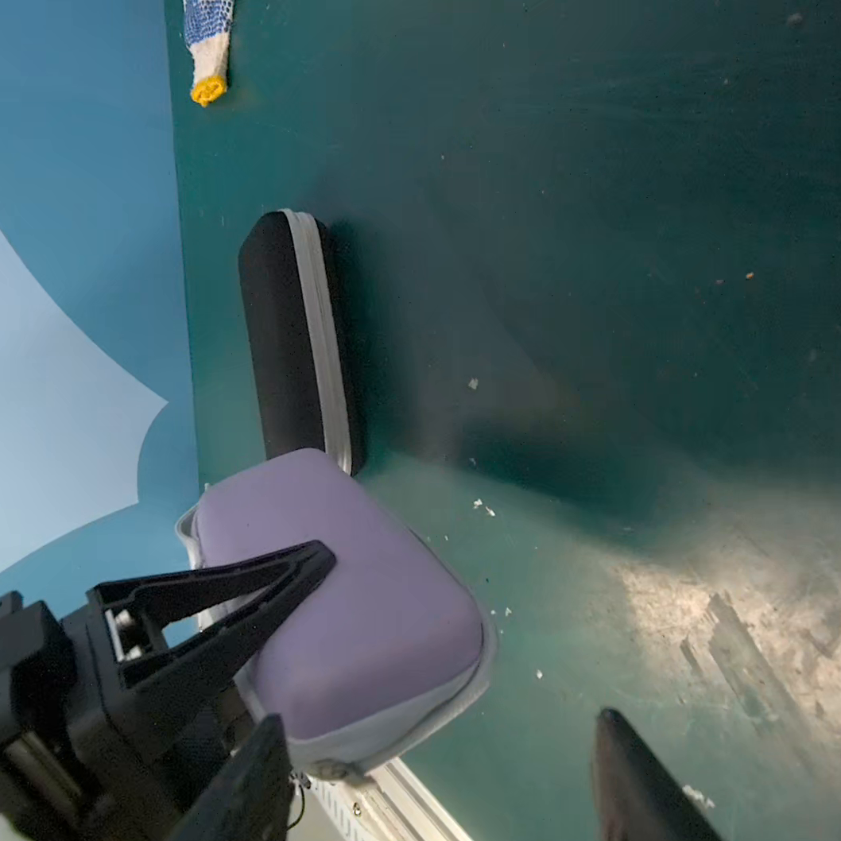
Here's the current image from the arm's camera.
How far are the pincers' tips from the lilac shell? No need to be exact.
Around 8 cm, I'd say.
How far forward is the black zippered sleeve, measured from the fingertips along where the gripper points? No need to be exact.
About 27 cm, forward only.
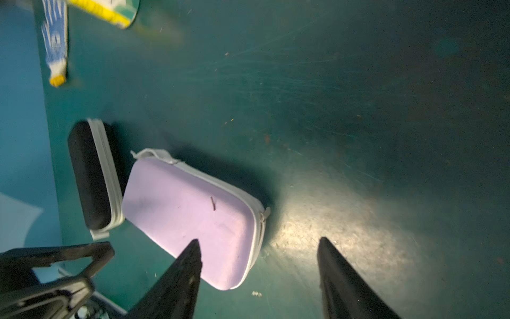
How far are the pincers' tips from the black sleeve at (88, 177)? No need to be exact.
Around 33 cm, I'd say.
How far forward is the lilac sleeve at (193, 218), measured from the fingertips along where the gripper points? No need to be exact.
About 6 cm, forward only.
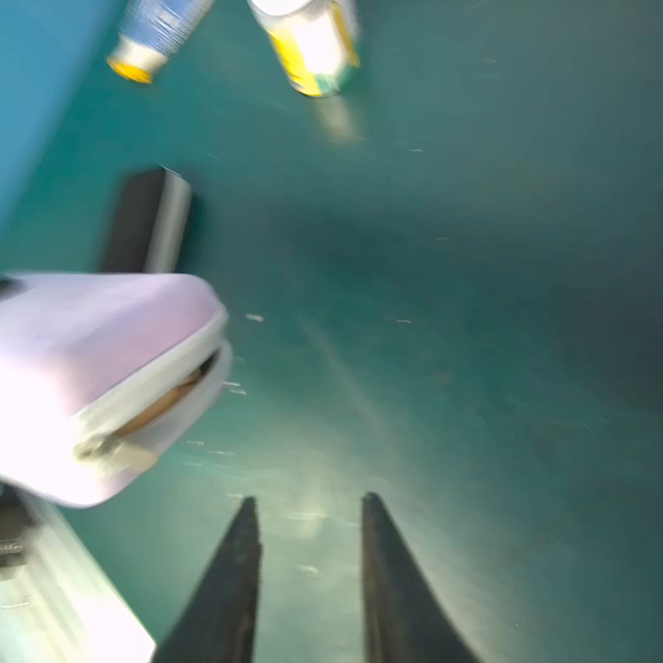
How far are the pincers' tips from the zip slider at (95, 450)? No need to be exact.
Around 6 cm, I'd say.
How far forward is the slim beige-tan umbrella at (172, 403), measured from the fingertips along where the gripper points? No need to be exact.
About 3 cm, forward only.
